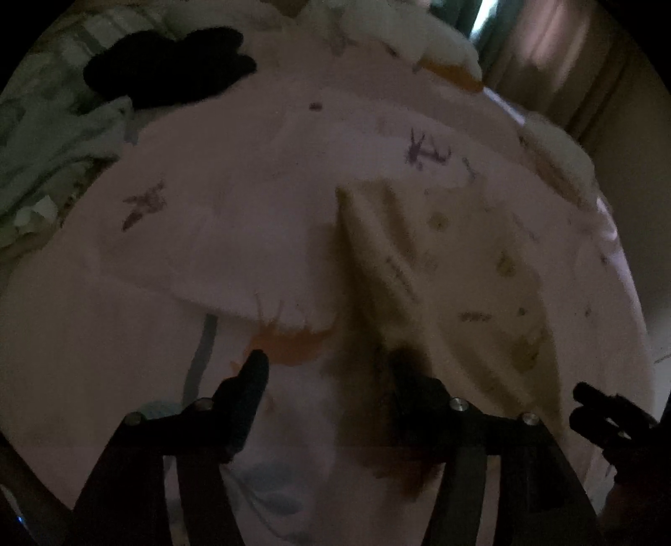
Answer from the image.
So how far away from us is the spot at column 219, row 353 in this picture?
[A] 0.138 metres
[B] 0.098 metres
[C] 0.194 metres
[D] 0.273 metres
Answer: A
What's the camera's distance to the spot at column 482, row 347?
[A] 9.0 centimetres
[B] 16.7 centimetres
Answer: B
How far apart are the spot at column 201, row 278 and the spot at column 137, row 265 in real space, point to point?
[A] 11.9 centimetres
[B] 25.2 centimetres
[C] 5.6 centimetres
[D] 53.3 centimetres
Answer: C
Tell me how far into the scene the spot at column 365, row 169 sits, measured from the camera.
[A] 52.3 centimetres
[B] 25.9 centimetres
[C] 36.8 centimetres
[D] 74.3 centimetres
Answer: B
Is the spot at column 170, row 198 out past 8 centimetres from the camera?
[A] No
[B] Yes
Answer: B
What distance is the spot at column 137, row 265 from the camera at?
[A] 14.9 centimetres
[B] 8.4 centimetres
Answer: A
